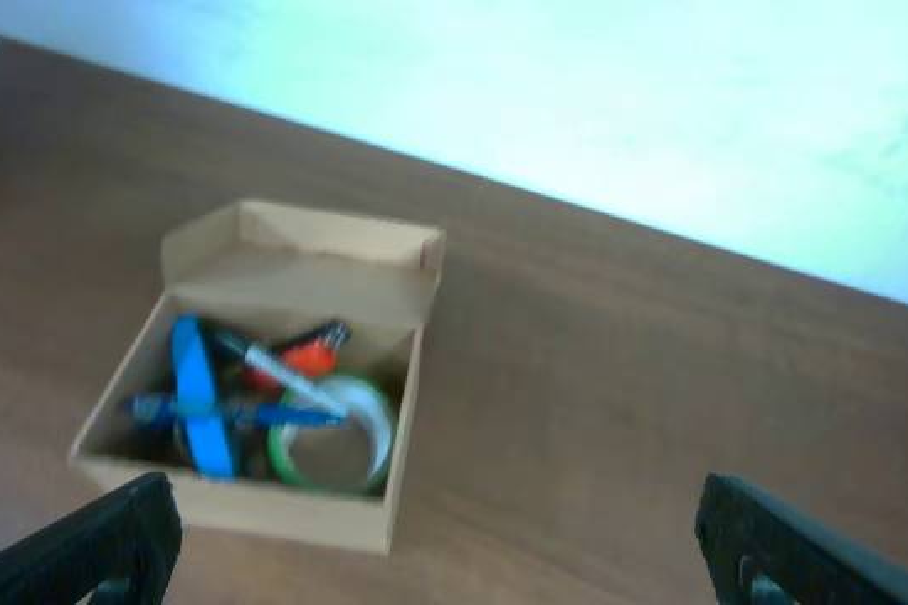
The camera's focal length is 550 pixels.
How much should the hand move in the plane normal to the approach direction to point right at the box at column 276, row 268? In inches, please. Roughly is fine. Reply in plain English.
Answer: Shift 6 in left and 4 in down.
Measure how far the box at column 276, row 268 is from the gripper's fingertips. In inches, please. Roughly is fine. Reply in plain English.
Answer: Looks like 16 in.
